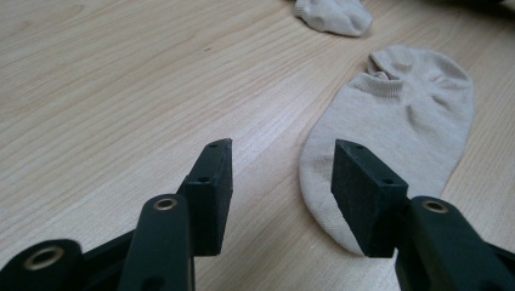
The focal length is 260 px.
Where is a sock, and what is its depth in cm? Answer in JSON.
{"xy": [400, 112], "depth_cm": 18.1}
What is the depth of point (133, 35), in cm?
21.3
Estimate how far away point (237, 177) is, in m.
0.15
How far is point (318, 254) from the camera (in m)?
0.13
